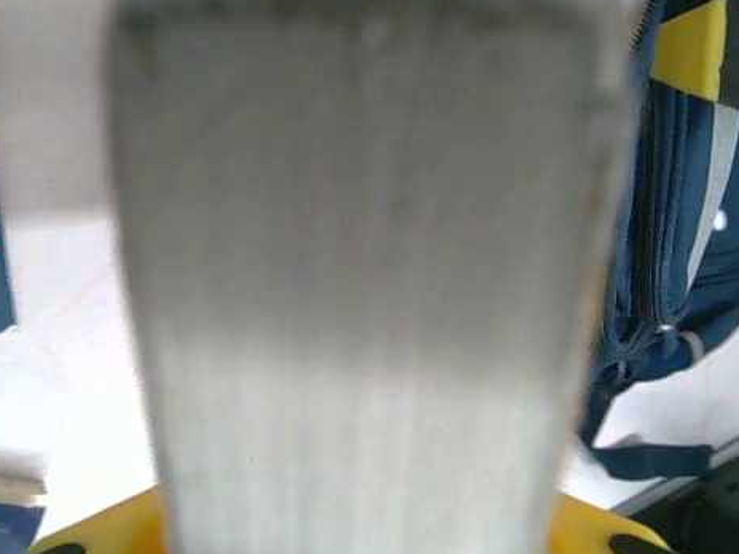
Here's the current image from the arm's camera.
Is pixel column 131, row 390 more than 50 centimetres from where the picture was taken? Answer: No.
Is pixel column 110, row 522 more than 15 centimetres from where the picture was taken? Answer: No.
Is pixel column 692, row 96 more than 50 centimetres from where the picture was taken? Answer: No.
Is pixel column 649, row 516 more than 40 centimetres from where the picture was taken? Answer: Yes.
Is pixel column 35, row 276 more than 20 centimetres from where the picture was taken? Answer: Yes.
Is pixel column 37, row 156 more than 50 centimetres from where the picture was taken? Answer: No.
